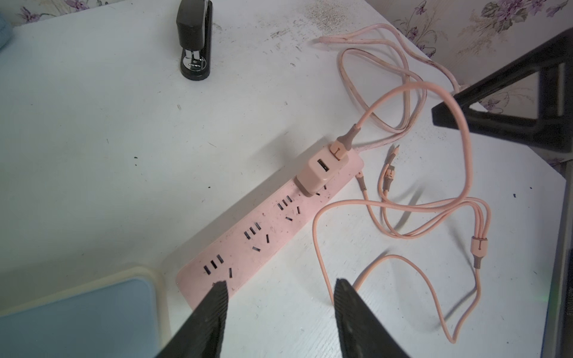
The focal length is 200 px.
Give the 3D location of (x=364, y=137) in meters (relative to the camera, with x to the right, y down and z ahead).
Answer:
(0.124, -0.056, 0.305)

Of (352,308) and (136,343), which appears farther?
(136,343)

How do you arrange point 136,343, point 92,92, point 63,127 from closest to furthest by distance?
point 136,343
point 63,127
point 92,92

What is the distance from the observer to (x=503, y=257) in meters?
0.287

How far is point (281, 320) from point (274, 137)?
192mm

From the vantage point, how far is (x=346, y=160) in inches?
7.43

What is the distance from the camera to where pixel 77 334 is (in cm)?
13.3

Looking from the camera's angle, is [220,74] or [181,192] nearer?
[181,192]

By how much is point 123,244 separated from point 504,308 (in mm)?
449

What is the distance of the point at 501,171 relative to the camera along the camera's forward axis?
35.4cm

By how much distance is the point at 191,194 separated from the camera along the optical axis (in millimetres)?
215

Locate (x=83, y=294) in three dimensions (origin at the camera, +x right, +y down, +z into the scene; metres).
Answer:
(-0.140, 0.077, 0.140)

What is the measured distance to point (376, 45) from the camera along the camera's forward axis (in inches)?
15.79

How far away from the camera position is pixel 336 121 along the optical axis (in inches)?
11.93

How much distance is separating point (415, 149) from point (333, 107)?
0.482 feet

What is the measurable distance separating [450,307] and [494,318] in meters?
0.065

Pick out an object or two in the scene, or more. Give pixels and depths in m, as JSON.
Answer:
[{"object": "power strip", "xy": [248, 244], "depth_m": 0.185}, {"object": "charger", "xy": [322, 174], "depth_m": 0.177}]

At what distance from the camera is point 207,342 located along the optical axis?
71 mm
